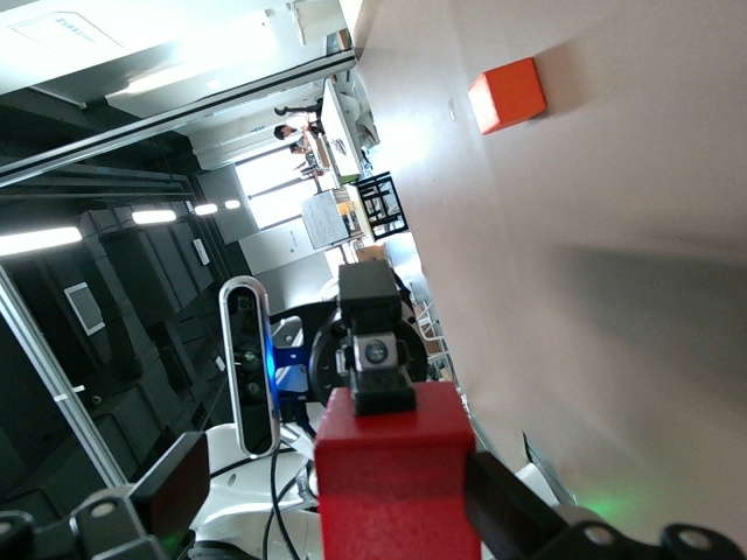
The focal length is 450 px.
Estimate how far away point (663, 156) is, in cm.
29.2
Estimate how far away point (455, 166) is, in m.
0.713
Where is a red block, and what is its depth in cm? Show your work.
Location: (390, 469)
Endpoints: (318, 477), (464, 470)
Size in pixels = √((464 − 318)² + (477 − 470)²) = 146 px
Actual size ≈ 5.0 cm
Distance = focal length × actual size ÷ size in pixels = 450 × 5.0 ÷ 146 = 15.4 cm
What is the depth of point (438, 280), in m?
1.176
